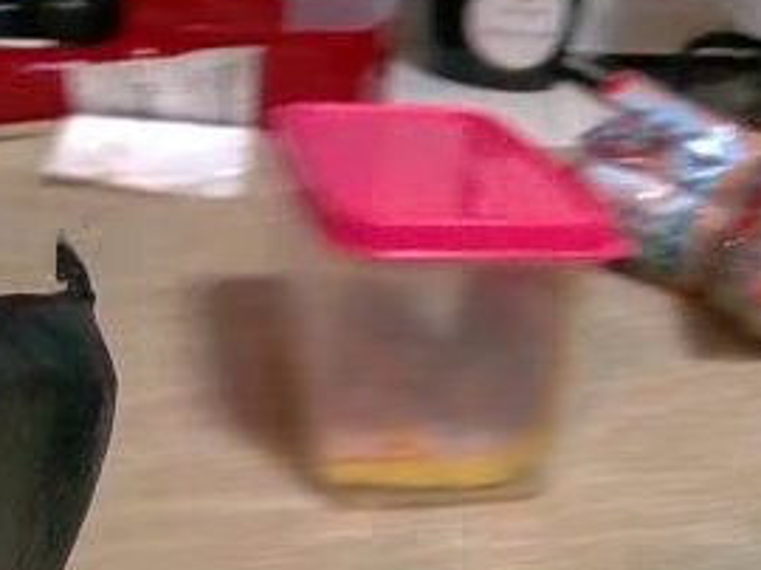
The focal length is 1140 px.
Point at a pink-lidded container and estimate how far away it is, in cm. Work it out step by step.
Location: (443, 241)
Endpoints: (293, 307), (577, 289)
Apparent size = sqrt((577 - 293)^2 + (307 - 289)^2) = 285 px
Real size ≈ 5.9 cm
Distance = focal length * real size / apparent size = 1140 * 5.9 / 285 = 23.6 cm
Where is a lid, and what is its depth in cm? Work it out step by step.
Location: (401, 184)
Endpoints: (293, 180), (586, 187)
Apparent size = sqrt((586 - 293)^2 + (187 - 180)^2) = 293 px
Real size ≈ 6.4 cm
Distance = focal length * real size / apparent size = 1140 * 6.4 / 293 = 24.9 cm
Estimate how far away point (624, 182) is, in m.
0.372
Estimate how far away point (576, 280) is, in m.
0.229
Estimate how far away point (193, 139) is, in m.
0.453
